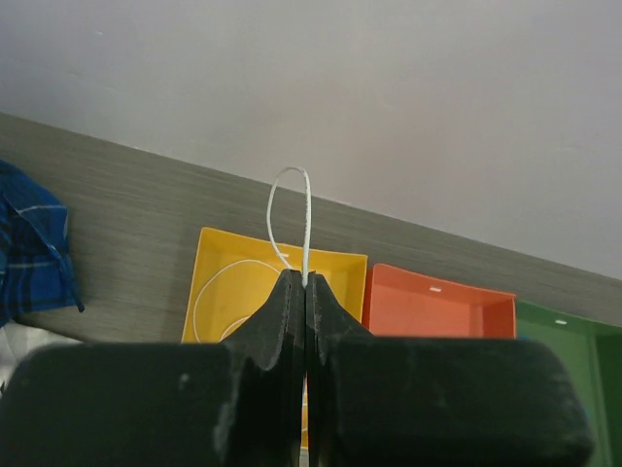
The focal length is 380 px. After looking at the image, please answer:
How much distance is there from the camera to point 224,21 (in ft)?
0.955

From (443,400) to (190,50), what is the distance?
35.6 centimetres

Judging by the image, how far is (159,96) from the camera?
383 millimetres

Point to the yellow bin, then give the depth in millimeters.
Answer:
(209, 282), 434 millimeters

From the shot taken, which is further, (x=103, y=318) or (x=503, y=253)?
(x=503, y=253)

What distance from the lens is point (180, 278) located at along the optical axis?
431mm

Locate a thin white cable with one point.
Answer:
[308, 214]

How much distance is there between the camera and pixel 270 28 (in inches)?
11.45

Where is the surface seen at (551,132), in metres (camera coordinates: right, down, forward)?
(0.215, -0.092, 0.340)

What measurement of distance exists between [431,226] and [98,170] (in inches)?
17.19

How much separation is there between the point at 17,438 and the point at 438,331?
50.3 cm

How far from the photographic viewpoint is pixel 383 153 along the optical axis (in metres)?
0.407

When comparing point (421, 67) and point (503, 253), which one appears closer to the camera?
point (421, 67)

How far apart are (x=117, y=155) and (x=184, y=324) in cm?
22.7

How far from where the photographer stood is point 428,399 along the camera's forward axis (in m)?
0.031

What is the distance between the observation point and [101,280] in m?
0.409

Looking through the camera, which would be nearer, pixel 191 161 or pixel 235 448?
pixel 235 448

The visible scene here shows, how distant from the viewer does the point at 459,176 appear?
0.423 meters

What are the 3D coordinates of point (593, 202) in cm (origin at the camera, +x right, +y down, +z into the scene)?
(31.7, -3.7, 42.5)
